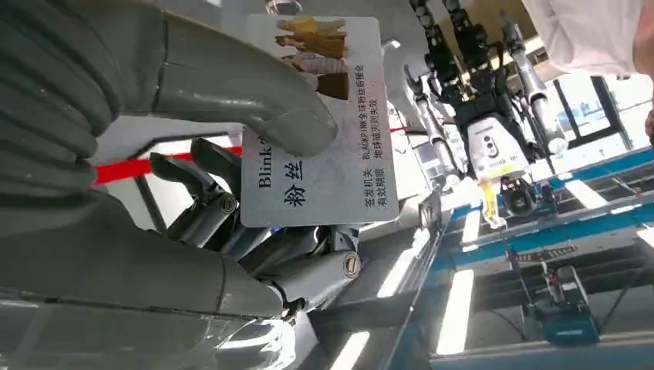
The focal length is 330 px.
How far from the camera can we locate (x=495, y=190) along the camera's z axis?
6.932ft

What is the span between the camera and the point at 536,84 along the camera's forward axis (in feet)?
6.083

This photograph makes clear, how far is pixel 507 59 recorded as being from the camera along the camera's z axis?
80.14 inches

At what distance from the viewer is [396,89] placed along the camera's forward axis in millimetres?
3559

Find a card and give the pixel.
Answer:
[348, 154]
